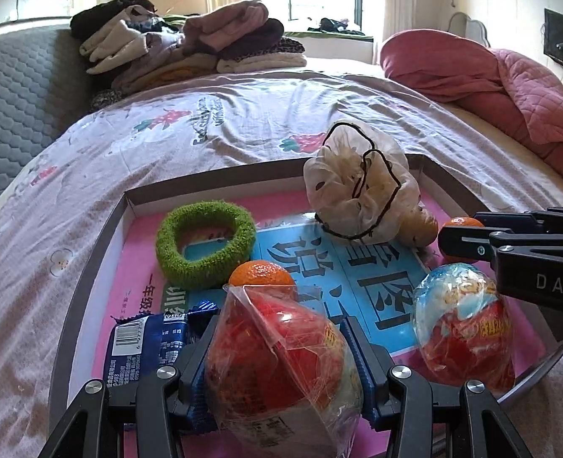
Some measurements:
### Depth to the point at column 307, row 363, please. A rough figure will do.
About 7 cm

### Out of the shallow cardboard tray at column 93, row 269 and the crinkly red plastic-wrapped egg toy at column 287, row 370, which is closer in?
The crinkly red plastic-wrapped egg toy

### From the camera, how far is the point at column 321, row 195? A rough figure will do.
About 19 cm

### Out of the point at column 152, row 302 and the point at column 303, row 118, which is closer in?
The point at column 152, row 302

